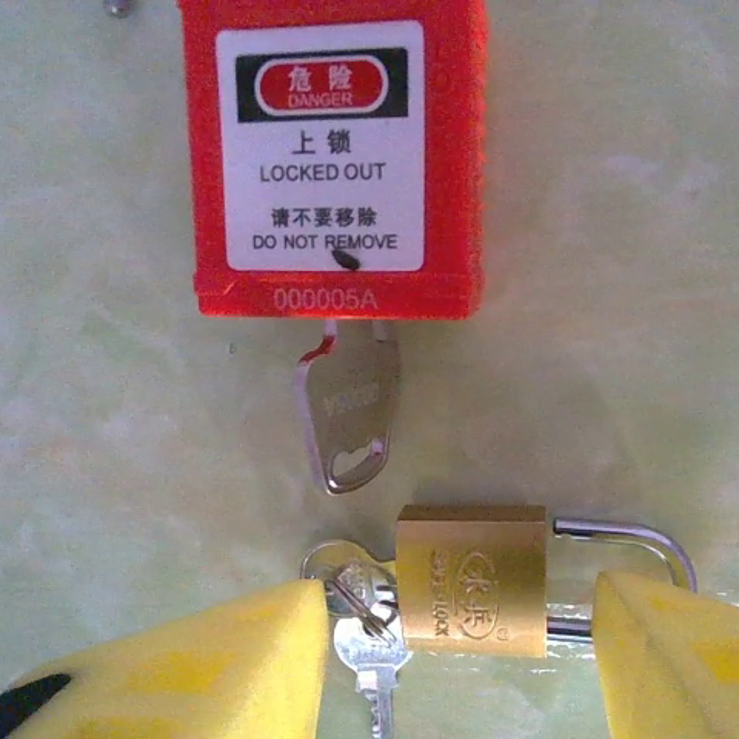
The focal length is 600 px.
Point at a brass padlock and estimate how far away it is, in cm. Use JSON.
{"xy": [471, 581], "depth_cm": 9.6}
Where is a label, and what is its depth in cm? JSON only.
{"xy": [325, 147], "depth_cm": 7.6}
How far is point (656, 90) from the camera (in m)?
0.088
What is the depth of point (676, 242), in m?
0.092
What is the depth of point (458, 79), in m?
0.074
